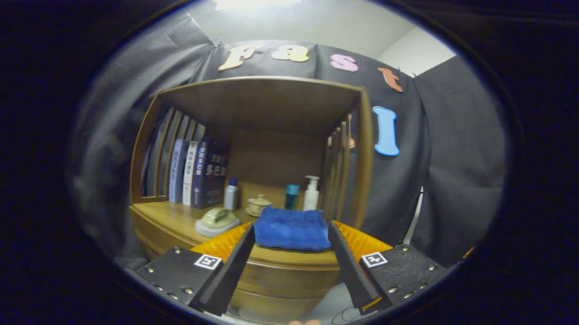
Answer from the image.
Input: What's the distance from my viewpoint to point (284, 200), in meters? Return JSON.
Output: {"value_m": 0.592}
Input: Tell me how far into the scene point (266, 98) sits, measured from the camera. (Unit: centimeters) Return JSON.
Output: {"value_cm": 34.5}
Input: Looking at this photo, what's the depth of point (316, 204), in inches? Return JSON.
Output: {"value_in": 20.2}
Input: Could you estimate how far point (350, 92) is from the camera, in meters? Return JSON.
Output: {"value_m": 0.268}
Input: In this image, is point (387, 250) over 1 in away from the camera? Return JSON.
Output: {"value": true}
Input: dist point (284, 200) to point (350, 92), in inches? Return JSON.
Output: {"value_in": 19.6}
